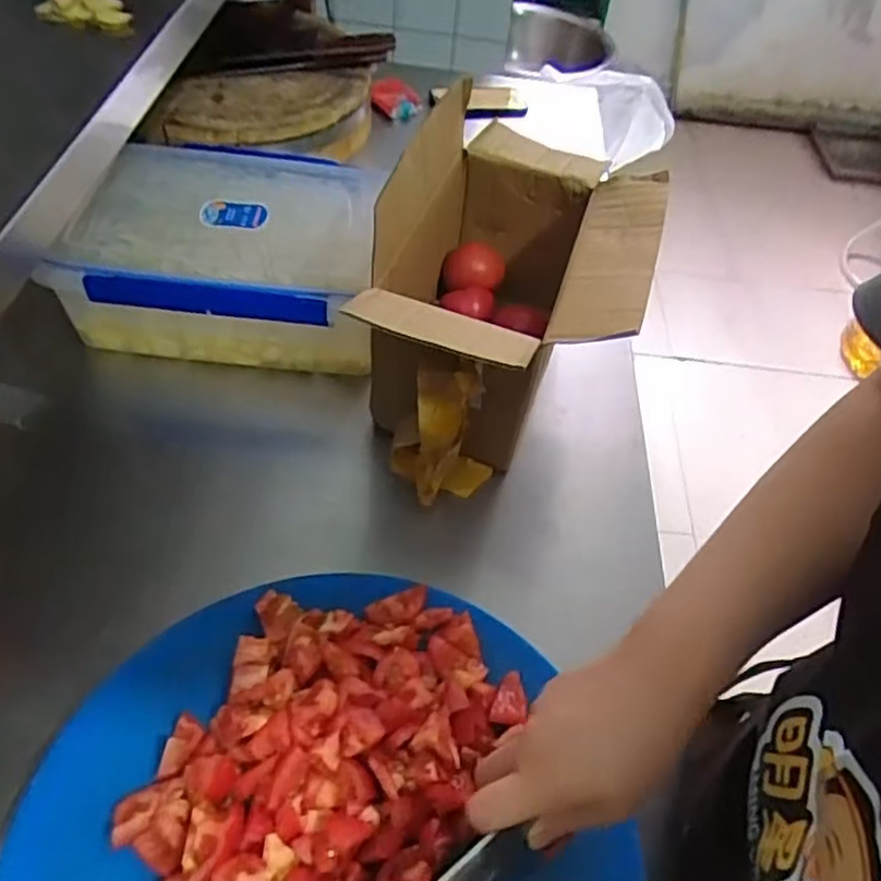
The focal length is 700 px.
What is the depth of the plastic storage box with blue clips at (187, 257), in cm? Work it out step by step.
Endpoints: (44, 257), (368, 286)
True span ≈ 36.5 cm
Apparent span = √((368 − 44)² + (286 − 257)²) = 325 px
Depth = focal length × true span ÷ apparent span = 700 × 36.5 ÷ 325 = 78.6 cm
